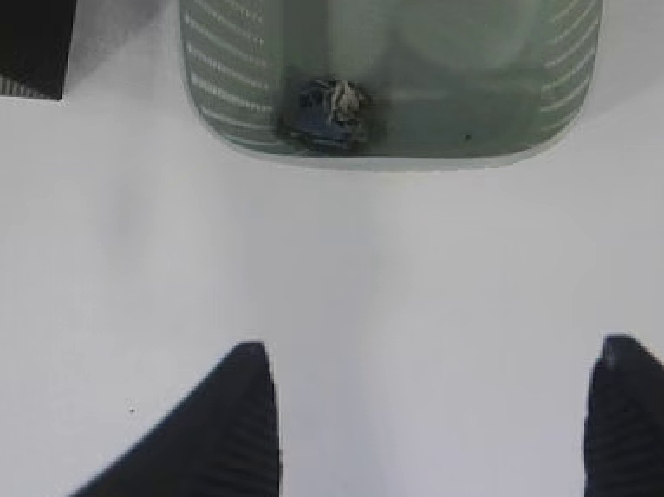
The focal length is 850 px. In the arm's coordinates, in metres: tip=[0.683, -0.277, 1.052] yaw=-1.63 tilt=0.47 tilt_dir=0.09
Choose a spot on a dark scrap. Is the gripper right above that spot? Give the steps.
Dark scrap: pixel (325, 113)
Where the gripper would land: (456, 262)
Offset right in the image ≈ -0.057 m
Offset up in the image ≈ 0.067 m
Image right, in the arm's axes = (cos(yaw), sin(yaw)) = (cos(-1.63), sin(-1.63)) = (-0.059, -0.998)
Image up, in the arm's axes = (-sin(yaw), cos(yaw)) = (0.998, -0.059)
Move = offset right × image right + offset up × image up = -0.057 × (-0.059, -0.998) + 0.067 × (0.998, -0.059) = (0.070, 0.053) m
New position = tip + move = (0.683, -0.277) + (0.070, 0.053) = (0.753, -0.224) m
Distance to move = √(0.070² + 0.053²) = 0.088 m
Lined up (within 0.02 m)? 0.088 ≥ 0.02, so no
